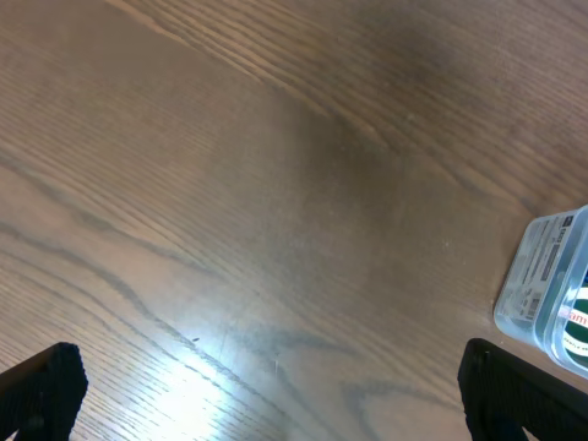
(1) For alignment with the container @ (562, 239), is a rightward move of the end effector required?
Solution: yes
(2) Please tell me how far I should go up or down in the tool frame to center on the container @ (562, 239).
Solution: down by 7.2 cm
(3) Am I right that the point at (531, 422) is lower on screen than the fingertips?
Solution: yes
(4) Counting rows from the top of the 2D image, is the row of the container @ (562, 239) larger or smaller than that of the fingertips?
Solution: smaller
